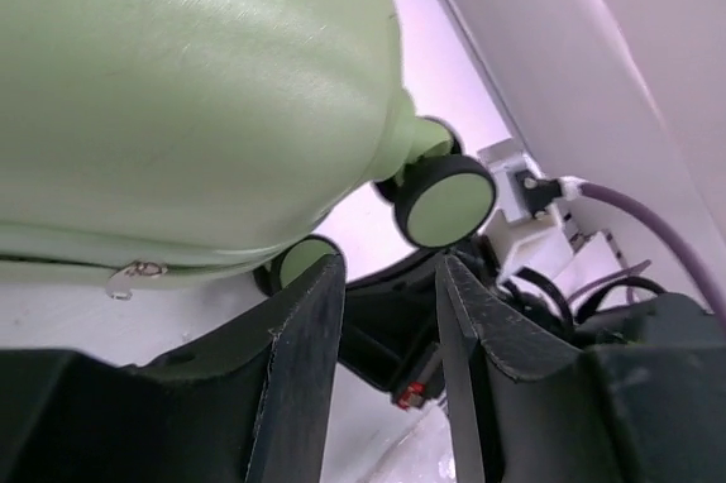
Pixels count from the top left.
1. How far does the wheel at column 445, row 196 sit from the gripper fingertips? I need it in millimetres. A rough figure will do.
104 millimetres
